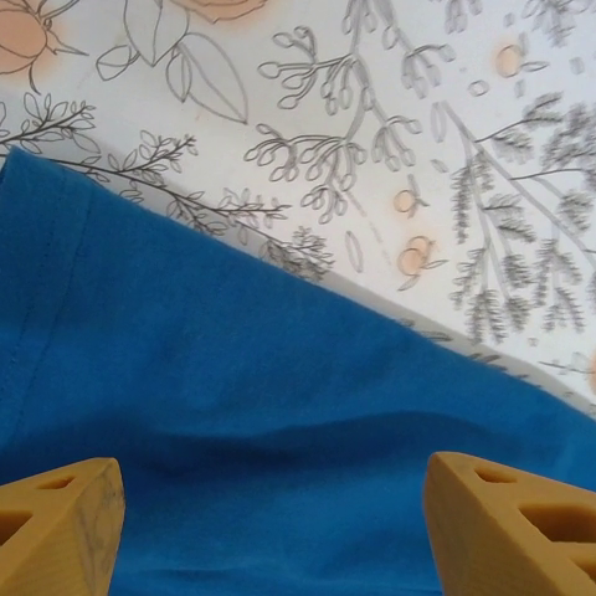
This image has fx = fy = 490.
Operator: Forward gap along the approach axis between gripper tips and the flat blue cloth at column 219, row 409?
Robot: About 44 millimeters, forward only.
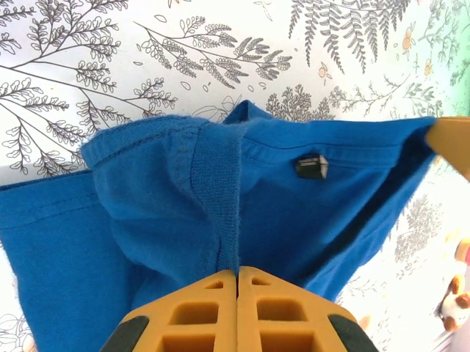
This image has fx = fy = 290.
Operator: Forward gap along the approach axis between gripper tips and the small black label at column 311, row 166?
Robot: About 87 millimeters, forward only.
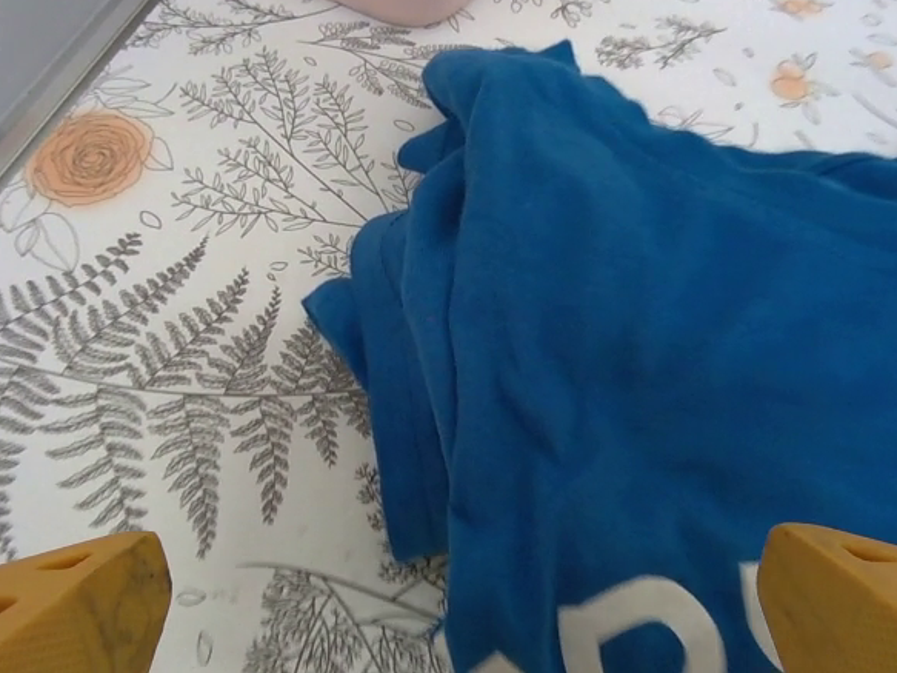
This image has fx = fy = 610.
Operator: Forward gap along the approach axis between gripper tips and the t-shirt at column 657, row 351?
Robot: About 38 millimeters, forward only.
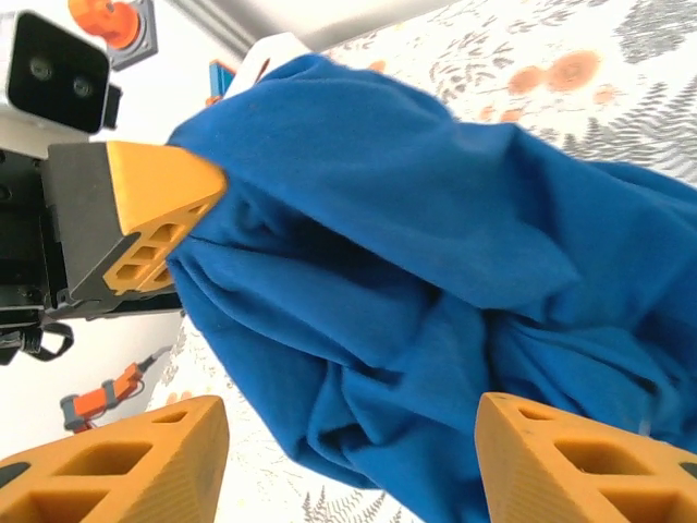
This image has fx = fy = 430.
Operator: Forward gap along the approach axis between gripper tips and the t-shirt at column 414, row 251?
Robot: About 82 millimeters, forward only.
